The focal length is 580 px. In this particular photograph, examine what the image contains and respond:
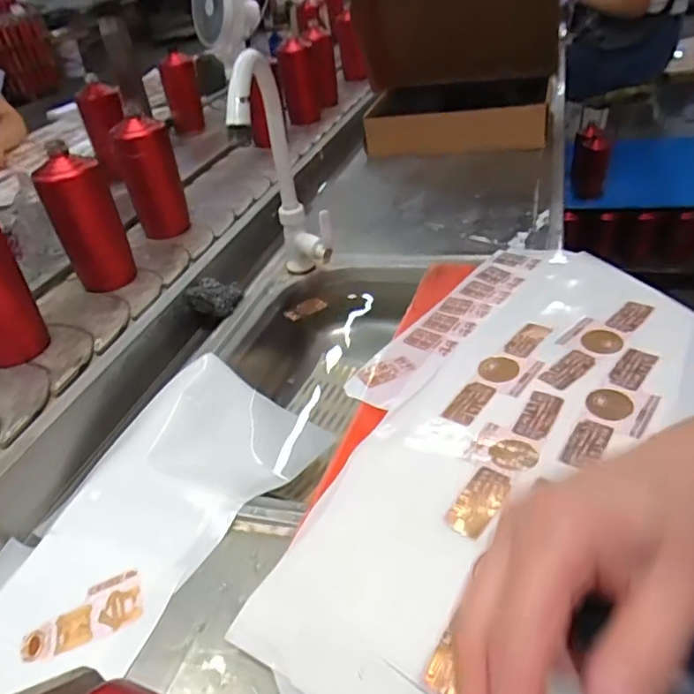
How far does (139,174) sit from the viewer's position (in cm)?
87.1

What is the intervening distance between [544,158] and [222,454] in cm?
87.5

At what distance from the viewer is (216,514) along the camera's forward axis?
0.49 meters

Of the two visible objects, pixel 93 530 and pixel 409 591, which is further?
pixel 93 530

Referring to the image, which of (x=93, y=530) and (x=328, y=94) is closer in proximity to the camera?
(x=93, y=530)

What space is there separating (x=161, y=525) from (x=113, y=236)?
454mm

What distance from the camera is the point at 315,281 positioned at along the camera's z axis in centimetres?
80.6

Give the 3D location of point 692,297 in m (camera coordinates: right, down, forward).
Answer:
(1.106, -0.157, 1.842)

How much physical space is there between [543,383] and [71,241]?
0.62m

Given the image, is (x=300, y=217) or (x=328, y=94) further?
(x=328, y=94)

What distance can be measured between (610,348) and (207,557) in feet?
1.39

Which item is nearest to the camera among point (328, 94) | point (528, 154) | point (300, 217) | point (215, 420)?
point (215, 420)

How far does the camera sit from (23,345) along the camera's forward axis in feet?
2.25

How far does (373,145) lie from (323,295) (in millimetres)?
513

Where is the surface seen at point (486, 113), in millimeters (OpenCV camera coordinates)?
(257, -431, 1062)

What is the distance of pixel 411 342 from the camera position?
24.88 inches

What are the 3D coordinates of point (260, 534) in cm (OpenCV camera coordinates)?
(-7.0, 15.2, 46.6)

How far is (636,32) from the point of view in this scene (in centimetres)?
237.2

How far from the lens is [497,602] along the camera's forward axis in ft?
0.62

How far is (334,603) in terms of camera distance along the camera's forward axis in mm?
382

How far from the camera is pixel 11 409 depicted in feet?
1.97

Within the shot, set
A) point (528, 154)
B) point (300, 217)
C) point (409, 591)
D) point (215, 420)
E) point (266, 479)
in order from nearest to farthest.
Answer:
1. point (409, 591)
2. point (266, 479)
3. point (215, 420)
4. point (300, 217)
5. point (528, 154)

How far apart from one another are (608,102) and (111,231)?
2367 millimetres
